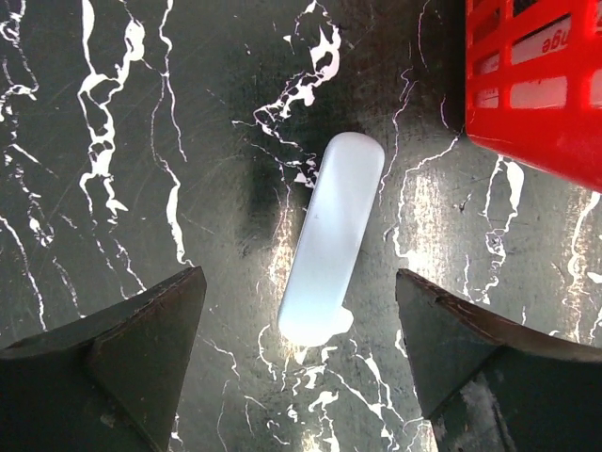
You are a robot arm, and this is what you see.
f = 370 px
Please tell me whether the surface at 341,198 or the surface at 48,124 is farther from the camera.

The surface at 48,124.

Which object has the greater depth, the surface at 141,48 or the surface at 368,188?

The surface at 141,48.

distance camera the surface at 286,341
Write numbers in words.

Two hundred thirty-eight millimetres.

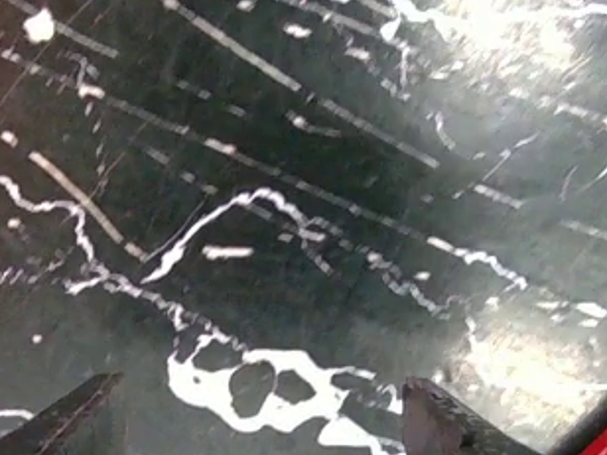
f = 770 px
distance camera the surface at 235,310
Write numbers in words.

One hundred eighty-four millimetres.

